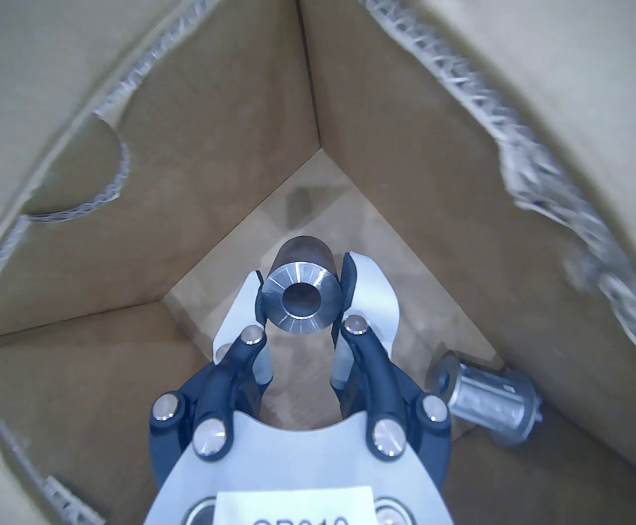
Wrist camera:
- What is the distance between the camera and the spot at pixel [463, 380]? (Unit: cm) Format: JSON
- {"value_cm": 17.5}
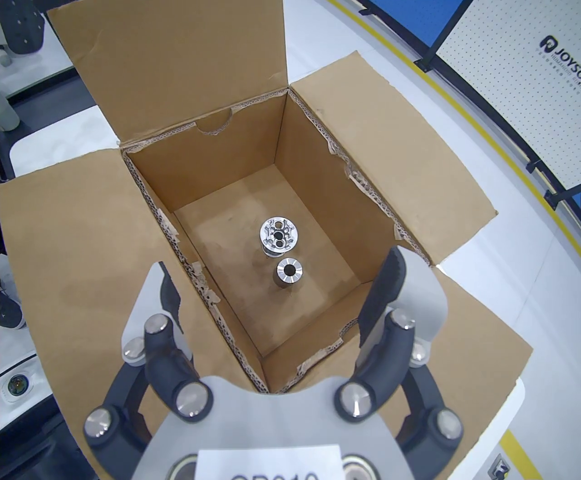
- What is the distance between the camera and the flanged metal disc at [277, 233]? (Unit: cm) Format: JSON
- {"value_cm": 33.4}
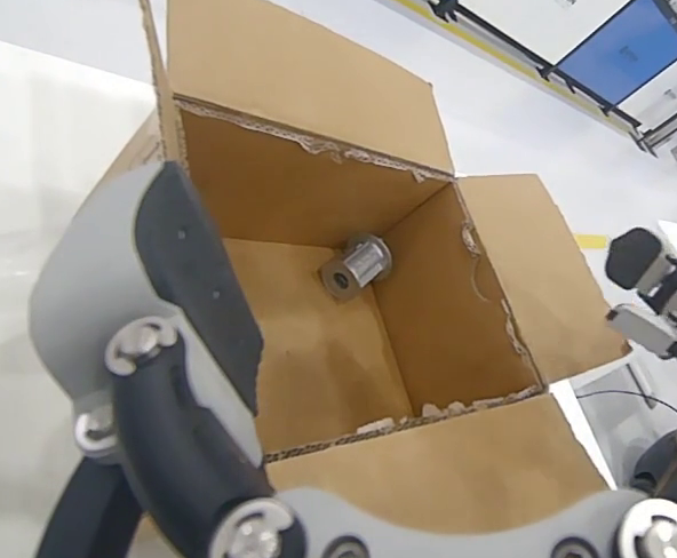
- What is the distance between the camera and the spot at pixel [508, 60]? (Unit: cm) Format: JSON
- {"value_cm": 346.9}
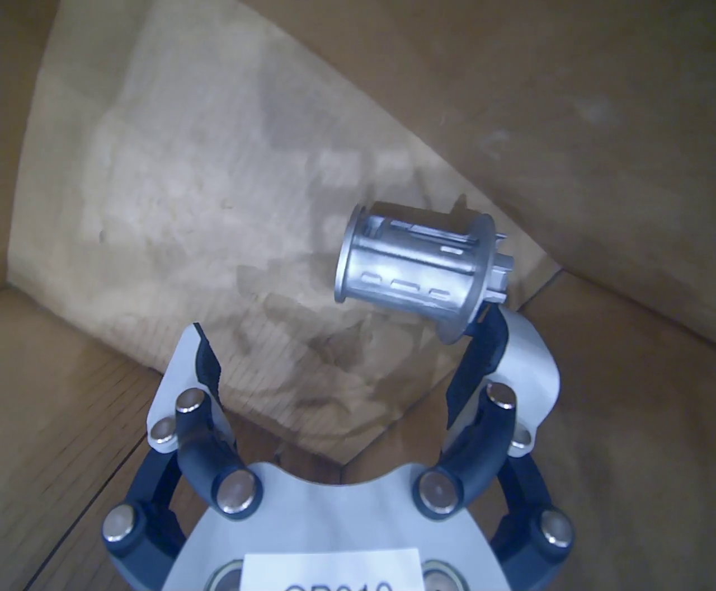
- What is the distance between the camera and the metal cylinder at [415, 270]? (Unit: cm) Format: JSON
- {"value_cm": 11.1}
